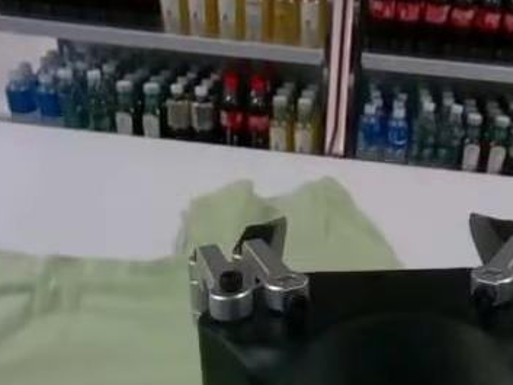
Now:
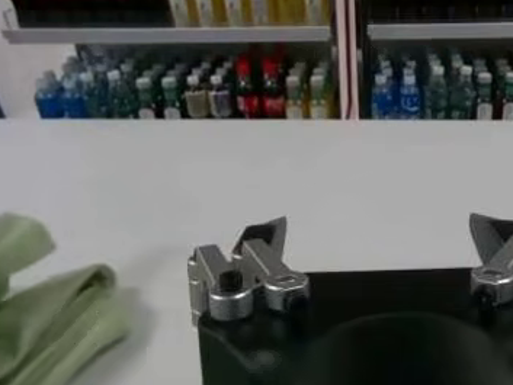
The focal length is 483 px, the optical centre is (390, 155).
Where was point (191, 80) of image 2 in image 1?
[174, 88]
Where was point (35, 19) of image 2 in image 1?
[17, 8]
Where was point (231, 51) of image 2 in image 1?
[219, 64]
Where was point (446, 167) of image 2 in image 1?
[436, 223]
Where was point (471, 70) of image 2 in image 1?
[461, 109]
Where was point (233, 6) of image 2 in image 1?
[227, 19]
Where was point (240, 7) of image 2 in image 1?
[234, 21]
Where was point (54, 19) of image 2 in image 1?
[37, 11]
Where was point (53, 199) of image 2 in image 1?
out of view
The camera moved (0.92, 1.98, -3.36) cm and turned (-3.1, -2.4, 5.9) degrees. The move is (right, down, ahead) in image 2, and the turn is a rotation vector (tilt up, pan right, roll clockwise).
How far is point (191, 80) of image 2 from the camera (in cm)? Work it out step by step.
Same point in image 1: (174, 88)
Lens distortion: small
With the camera's turn undone = (174, 88) rotated by (3.1, 2.4, -5.9) degrees = (189, 84)
Disparity in y = 84 − 80 = 4 px, too small to triangulate
Depth by eye ≈ 138.6 cm
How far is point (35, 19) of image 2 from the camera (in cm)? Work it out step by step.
Same point in image 1: (17, 8)
Lens distortion: small
With the camera's turn undone = (17, 8) rotated by (3.1, 2.4, -5.9) degrees = (29, 22)
Disparity in x = 29 − 35 = -6 px, too small to triangulate
Depth by eye ≈ 130.9 cm
